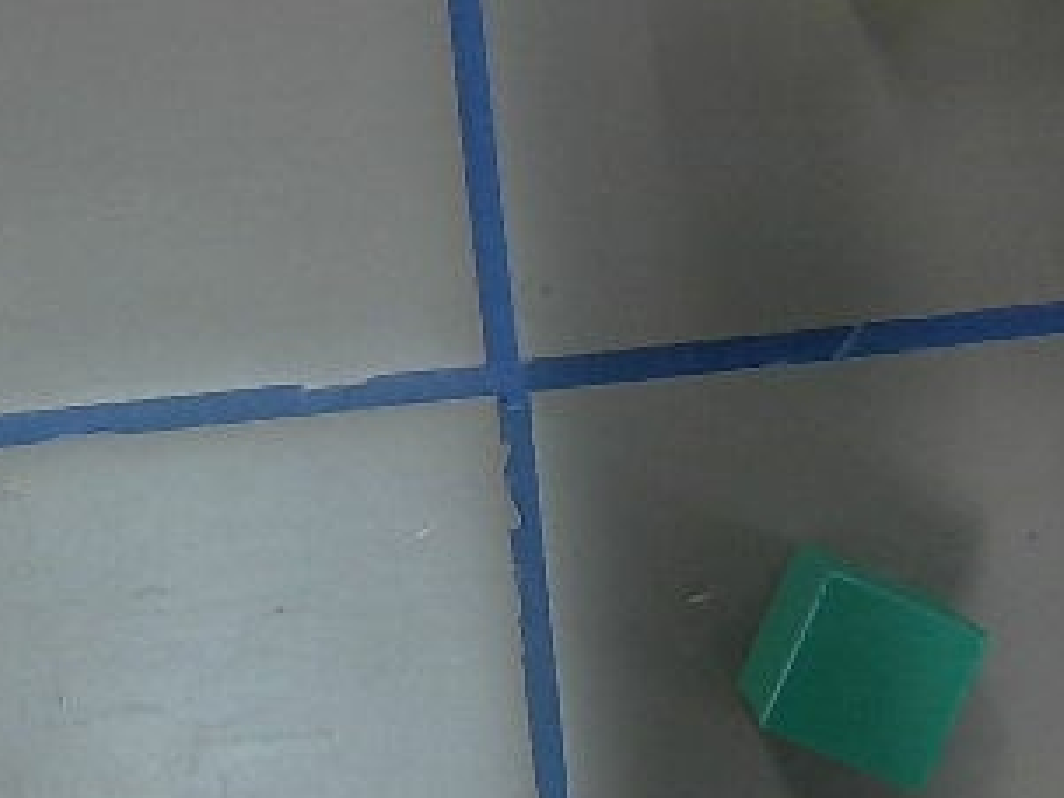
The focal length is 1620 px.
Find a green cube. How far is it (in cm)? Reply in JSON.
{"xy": [862, 670], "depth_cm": 45.1}
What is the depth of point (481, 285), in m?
0.493
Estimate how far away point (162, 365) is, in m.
0.500
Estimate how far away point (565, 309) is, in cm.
49.3
